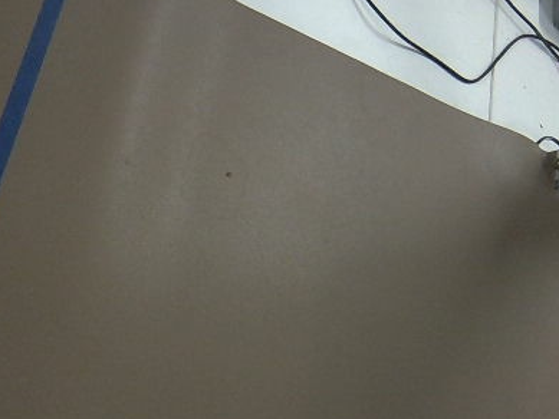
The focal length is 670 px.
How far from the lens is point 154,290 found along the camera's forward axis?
0.338 metres

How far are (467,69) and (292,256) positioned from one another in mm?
380

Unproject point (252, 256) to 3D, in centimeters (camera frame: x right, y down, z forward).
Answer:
(-1.5, 2.6, 37.3)

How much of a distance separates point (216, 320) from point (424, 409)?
141mm

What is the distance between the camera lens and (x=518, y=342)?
0.450 meters

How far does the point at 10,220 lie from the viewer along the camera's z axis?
0.313 metres

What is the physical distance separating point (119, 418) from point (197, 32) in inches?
8.99

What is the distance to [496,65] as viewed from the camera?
2.315 feet

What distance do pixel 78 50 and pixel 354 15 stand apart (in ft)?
1.094

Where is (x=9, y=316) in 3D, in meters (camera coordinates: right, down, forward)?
(-0.125, 0.049, 0.298)

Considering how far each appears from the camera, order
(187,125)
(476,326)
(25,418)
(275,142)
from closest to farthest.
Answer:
1. (25,418)
2. (187,125)
3. (275,142)
4. (476,326)

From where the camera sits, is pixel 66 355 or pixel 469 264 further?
pixel 469 264

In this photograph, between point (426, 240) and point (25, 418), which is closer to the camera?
point (25, 418)

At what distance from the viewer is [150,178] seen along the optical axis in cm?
35.8

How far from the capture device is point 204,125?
38.6 cm

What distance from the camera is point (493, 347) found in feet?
1.437

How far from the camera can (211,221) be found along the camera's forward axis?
36.8 centimetres

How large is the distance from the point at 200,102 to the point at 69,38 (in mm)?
80

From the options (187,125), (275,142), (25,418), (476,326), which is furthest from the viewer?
(476,326)

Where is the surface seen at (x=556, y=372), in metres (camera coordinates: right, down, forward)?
(0.184, 0.109, 0.458)

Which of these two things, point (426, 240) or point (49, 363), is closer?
point (49, 363)

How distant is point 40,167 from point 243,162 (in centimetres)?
11.6

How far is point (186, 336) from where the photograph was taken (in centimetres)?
33.8
